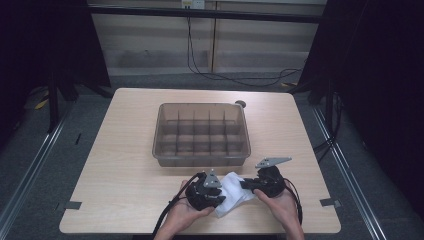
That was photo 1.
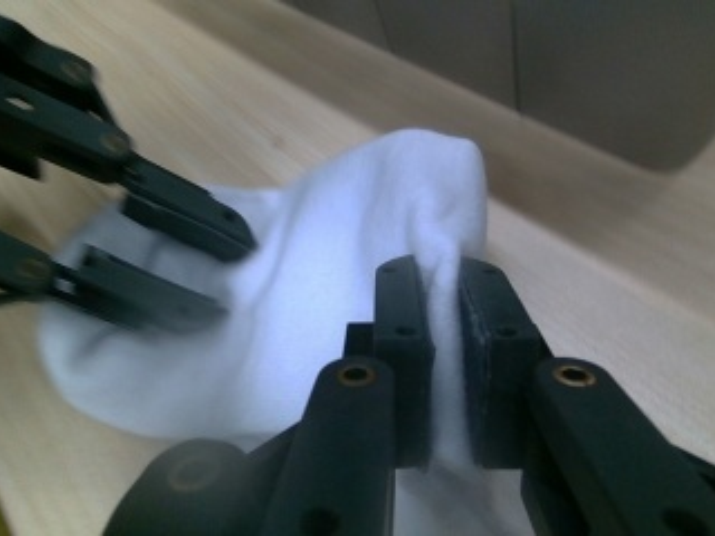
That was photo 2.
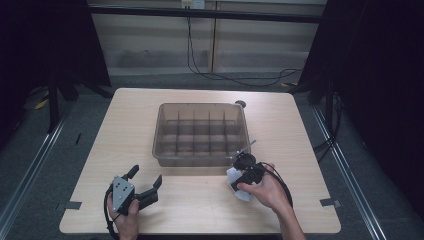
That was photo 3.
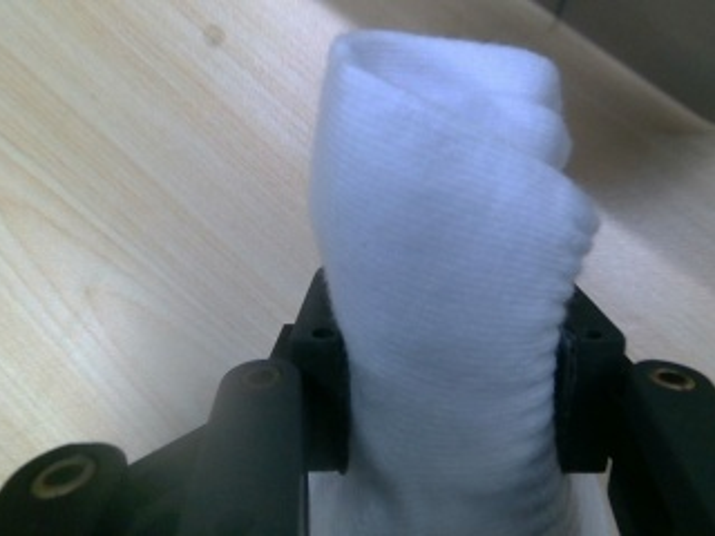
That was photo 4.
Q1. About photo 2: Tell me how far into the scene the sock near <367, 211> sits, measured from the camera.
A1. 125 mm.

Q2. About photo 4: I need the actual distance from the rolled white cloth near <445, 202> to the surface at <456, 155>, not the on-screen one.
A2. 7 mm.

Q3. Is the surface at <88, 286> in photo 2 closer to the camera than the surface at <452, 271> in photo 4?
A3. No.

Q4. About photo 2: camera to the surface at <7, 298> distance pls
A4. 125 mm.

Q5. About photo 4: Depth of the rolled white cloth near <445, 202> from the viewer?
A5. 69 mm.

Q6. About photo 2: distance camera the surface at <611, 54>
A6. 115 mm.

